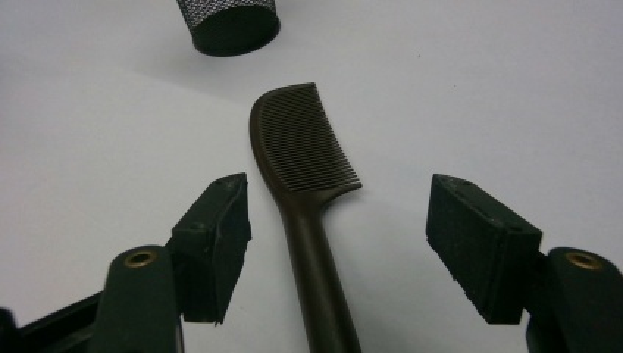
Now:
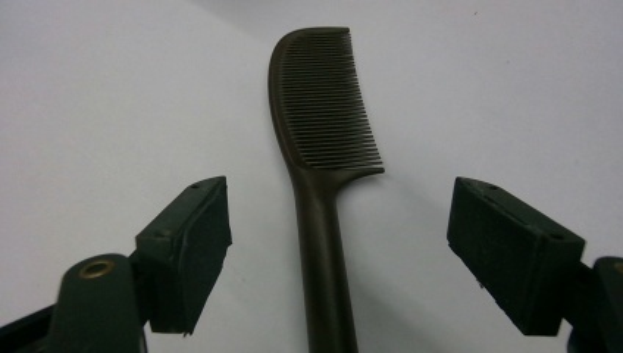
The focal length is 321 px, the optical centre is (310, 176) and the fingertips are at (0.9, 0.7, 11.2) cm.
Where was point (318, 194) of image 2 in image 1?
[302, 211]
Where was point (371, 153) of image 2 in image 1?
[348, 173]
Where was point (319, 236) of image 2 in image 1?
[307, 245]
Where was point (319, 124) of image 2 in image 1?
[298, 157]
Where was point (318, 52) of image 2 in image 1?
[290, 103]
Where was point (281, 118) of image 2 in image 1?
[263, 157]
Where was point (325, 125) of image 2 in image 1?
[303, 157]
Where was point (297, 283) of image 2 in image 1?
[293, 302]
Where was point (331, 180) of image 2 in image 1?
[314, 199]
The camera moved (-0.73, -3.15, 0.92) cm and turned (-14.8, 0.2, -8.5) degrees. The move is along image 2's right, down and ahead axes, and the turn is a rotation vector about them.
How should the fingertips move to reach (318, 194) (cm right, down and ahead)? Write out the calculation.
Same point in image 1: (302, 211)
Lens distortion: small
Without the rotation = (302, 211) rotated by (14.8, -0.2, 8.5) degrees = (302, 126)
Parallax in y = 126 - 194 = -68 px
Pixels from centre = 126 - 176 = -50 px
Depth = (focal length × move down - pixels from centre × move ahead) / parallax = (321 × (-3.15) - (-50) × 0.92) / (-68) = (-1011.15 - (-46)) / (-68) = -965.15 / (-68) = 14.2 cm
Right of the camera = (x - centre x) × depth / focal length = (318 - 310) × 14.2 / 321 = 0.4 cm
Down from the camera = (y - centre y) × depth / focal length = (194 - 176) × 14.2 / 321 = 0.8 cm
Offset = (right, down, depth) - fingertips = (0.4, 0.8, 14.2) - (0.9, 0.7, 11.2) = (-0.5, 0.1, 3.0) cm
Between the fingers? no
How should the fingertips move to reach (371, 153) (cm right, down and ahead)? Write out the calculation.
Same point in image 1: (348, 173)
Lens distortion: small
Without the rotation = (348, 173) rotated by (14.8, -0.2, 8.5) degrees = (354, 94)
Parallax in y = 94 - 153 = -59 px
Pixels from centre = 94 - 176 = -82 px
Depth = (focal length × move down - pixels from centre × move ahead) / parallax = (321 × (-3.15) - (-82) × 0.92) / (-59) = (-1011.15 - (-75.44)) / (-59) = -935.71 / (-59) = 15.9 cm
Right of the camera = (x - centre x) × depth / focal length = (371 - 310) × 15.9 / 321 = 3.0 cm
Down from the camera = (y - centre y) × depth / focal length = (153 - 176) × 15.9 / 321 = -1.1 cm
Offset = (right, down, depth) - fingertips = (3.0, -1.1, 15.9) - (0.9, 0.7, 11.2) = (2.1, -1.8, 4.7) cm
Between the fingers? no
